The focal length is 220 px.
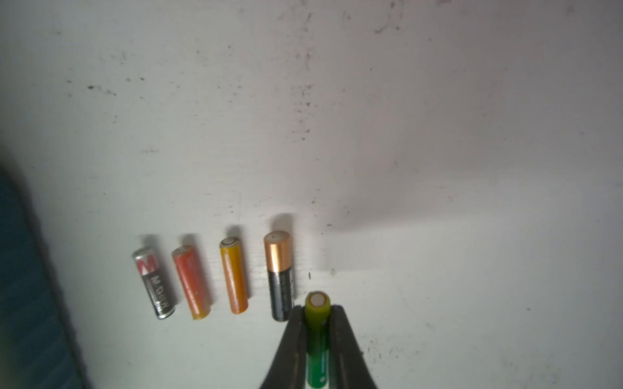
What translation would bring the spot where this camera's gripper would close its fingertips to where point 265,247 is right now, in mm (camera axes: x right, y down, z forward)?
(-25, -24, 21)

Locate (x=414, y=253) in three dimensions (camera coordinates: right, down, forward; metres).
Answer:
(0.060, 0.032, 0.126)

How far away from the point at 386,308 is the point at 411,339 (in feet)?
0.10

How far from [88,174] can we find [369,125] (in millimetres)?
150

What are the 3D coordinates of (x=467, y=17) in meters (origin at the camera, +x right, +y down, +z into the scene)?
(0.068, -0.072, 0.095)

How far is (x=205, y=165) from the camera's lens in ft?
0.38

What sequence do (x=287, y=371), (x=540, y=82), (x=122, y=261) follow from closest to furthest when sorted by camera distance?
(x=287, y=371) < (x=540, y=82) < (x=122, y=261)

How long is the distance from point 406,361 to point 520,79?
0.548 feet

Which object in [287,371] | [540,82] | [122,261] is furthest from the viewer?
[122,261]

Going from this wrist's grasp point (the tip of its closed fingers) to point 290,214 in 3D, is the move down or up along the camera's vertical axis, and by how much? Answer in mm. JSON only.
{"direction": "up", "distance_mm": 40}

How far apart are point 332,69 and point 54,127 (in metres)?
0.14

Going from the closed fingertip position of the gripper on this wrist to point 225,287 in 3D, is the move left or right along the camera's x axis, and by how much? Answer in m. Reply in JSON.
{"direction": "left", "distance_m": 0.054}

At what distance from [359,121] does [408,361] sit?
153 millimetres

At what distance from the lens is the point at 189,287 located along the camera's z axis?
0.413 ft

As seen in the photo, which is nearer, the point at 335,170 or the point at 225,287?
the point at 335,170

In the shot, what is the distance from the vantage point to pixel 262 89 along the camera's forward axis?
104 millimetres

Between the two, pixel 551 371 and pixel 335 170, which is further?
pixel 551 371

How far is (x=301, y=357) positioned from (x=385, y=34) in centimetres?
12.6

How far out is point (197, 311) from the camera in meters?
0.13

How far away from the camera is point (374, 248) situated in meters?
0.13

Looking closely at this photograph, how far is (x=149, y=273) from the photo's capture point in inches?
4.86

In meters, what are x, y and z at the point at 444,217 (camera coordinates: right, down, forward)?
(0.073, 0.012, 0.120)

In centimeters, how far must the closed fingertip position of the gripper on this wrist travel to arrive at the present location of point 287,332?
2.0

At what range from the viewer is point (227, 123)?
0.356 ft

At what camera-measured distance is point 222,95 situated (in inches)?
4.13

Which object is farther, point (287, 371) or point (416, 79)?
point (416, 79)

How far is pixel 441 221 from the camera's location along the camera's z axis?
120mm
